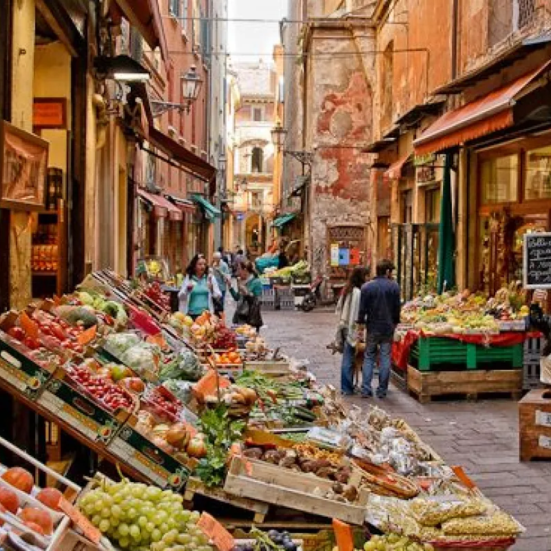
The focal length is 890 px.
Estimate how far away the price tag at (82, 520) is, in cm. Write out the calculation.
Edge pixels: (59, 501), (99, 542)
Actual size ≈ 22.0 cm
Size in the image = √((99 - 59)² + (542 - 501)²) = 57 px
Depth = focal length · actual size / size in the image = 890 · 22.0 / 57 = 343.5 cm
